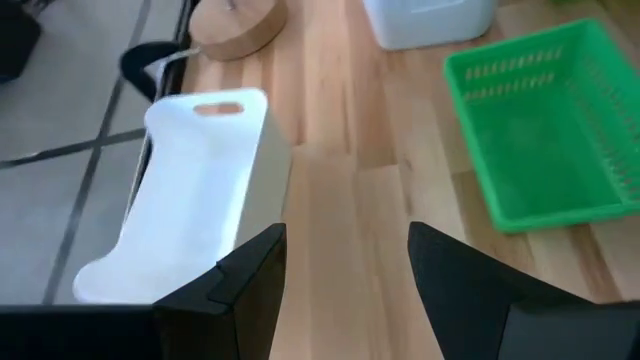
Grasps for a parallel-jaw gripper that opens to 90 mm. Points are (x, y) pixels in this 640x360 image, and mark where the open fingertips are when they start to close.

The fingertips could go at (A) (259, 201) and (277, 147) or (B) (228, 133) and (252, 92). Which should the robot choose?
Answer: B

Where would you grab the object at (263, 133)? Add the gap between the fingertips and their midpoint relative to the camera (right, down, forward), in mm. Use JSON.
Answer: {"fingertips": [[243, 170], [295, 176]], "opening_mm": 53, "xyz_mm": [-47, -8, 285]}

